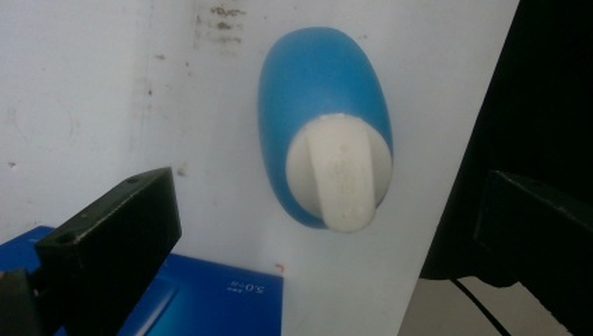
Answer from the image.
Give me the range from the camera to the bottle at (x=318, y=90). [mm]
102 millimetres.
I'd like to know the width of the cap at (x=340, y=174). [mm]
33 millimetres.
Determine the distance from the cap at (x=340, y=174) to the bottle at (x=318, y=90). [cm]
3.3 centimetres.
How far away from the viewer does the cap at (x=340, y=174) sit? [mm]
84 millimetres.
